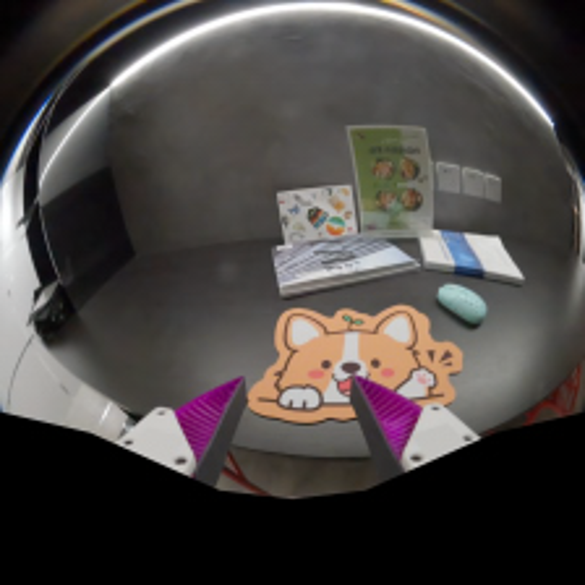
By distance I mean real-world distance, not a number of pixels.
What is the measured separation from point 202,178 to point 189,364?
23.18 inches

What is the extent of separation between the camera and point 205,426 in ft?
0.302

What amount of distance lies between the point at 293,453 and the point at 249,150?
2.300ft

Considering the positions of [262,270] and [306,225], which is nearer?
[262,270]

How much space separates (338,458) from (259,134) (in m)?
0.726

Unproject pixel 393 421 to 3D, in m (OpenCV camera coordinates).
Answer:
(0.049, 0.064, 0.091)

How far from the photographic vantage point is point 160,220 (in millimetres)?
735

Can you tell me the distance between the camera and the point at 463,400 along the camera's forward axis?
188 mm

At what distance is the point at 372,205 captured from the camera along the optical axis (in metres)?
0.538

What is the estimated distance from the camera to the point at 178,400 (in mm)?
253

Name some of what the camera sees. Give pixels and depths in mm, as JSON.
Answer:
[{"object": "green leaflet", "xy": [393, 171], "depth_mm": 475}, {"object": "blue-striped packet", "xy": [474, 252], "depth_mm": 436}, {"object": "pale mint computer mouse", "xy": [463, 301], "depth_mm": 293}]

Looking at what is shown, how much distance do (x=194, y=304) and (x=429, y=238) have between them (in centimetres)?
59.8

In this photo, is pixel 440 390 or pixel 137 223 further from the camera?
pixel 137 223

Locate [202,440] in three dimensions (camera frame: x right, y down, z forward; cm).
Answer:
(-4.1, 6.7, 8.1)

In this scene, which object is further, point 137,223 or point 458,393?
point 137,223

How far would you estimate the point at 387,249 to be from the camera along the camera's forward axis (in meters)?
0.512

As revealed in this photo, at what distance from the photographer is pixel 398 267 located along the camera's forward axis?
43.7 centimetres

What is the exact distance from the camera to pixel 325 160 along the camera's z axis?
558 mm
